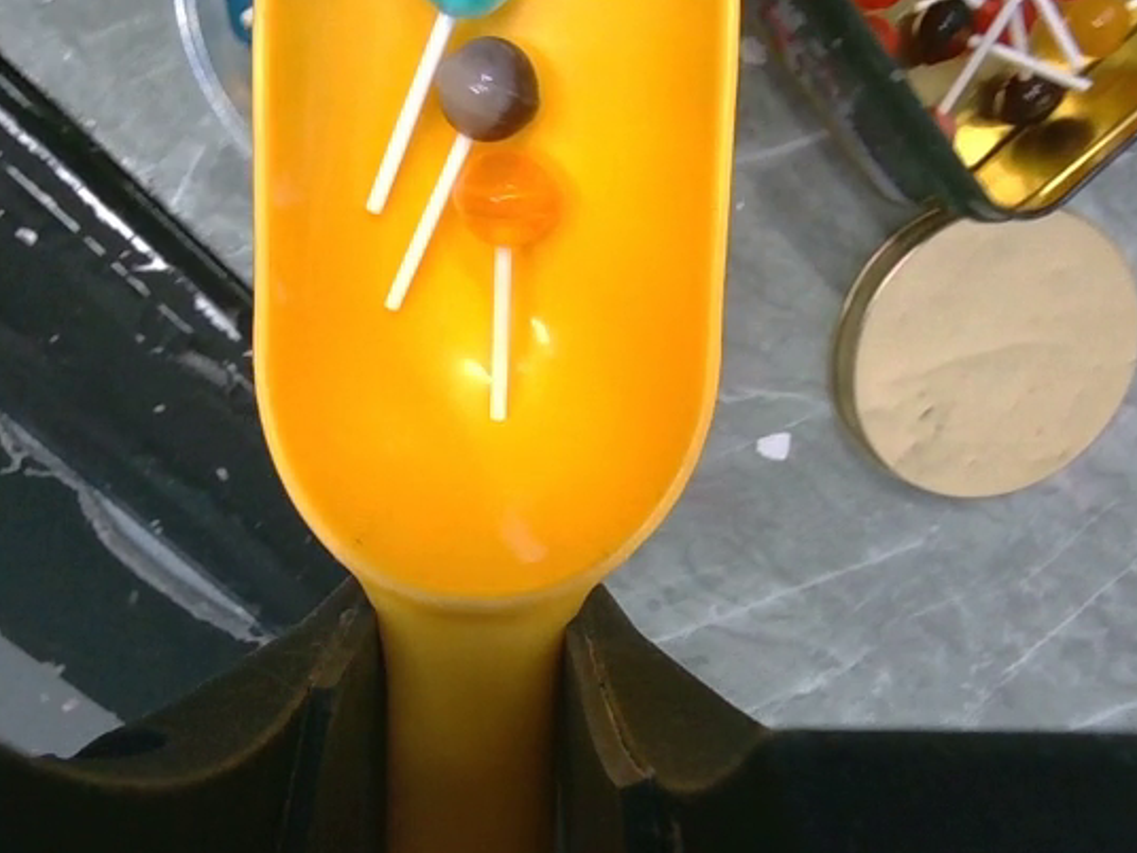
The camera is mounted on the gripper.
The width across the dark ball lollipop at (488, 94) works out to 0.012m.
A string stretched from the dark ball lollipop at (488, 94) to the orange plastic scoop at (476, 512) would measure 0.051m.
